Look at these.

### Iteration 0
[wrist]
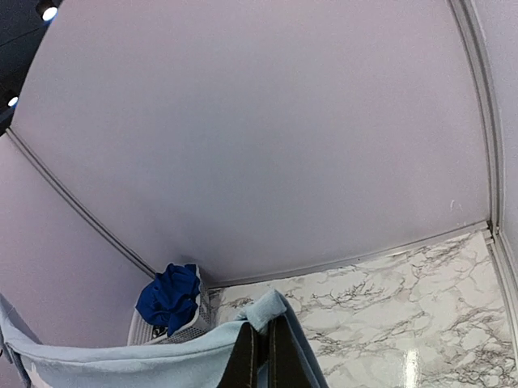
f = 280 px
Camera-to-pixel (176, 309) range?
approx. 73.8 centimeters

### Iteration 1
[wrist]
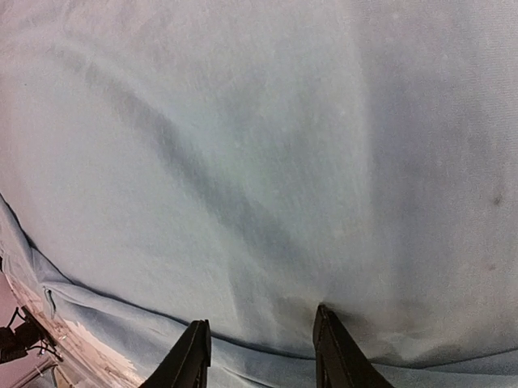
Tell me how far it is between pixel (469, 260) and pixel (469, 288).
approx. 1.1 centimeters
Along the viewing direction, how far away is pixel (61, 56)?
approx. 12.3 centimeters
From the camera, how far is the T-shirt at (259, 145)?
approx. 8.7 centimeters
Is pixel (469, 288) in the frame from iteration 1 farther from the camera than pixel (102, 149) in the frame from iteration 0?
no
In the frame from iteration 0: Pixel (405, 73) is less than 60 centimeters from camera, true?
yes
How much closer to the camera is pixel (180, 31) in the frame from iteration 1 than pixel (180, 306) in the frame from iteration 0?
65.9 centimeters
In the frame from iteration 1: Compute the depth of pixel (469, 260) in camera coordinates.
approx. 6.6 centimeters
